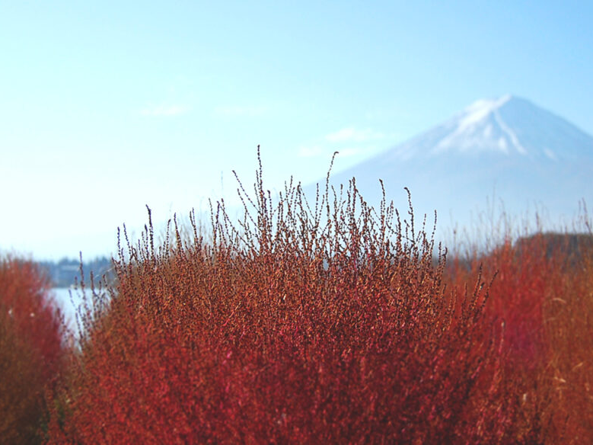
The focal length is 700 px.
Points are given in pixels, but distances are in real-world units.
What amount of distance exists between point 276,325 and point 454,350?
900 millimetres

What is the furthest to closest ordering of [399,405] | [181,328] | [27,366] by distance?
[27,366] > [181,328] > [399,405]

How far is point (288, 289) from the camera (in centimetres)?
352

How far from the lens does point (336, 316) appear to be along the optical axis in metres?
3.39

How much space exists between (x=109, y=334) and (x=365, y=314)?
6.11ft

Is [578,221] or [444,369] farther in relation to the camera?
[578,221]

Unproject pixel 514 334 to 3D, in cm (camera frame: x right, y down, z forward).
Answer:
(296, 152, 943)

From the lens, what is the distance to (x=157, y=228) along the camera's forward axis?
877 cm

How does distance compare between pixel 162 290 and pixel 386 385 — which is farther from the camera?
pixel 162 290

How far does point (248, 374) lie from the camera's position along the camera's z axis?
9.59 ft

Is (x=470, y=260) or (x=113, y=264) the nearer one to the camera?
(x=113, y=264)

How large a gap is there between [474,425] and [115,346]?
1.96m

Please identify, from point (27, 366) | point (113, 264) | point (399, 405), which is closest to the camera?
point (399, 405)

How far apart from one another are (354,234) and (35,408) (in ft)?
25.4

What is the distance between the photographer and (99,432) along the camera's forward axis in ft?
11.8

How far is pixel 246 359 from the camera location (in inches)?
122

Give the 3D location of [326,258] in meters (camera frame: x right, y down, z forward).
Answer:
(0.16, 0.19, 3.70)

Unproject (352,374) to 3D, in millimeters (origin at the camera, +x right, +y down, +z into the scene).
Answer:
(243, 655, 3002)

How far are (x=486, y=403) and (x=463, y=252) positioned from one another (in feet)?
27.0

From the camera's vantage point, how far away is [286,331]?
129 inches

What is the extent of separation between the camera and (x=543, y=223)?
43.1ft

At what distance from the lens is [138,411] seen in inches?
124

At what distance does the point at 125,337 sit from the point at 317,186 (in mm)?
1421
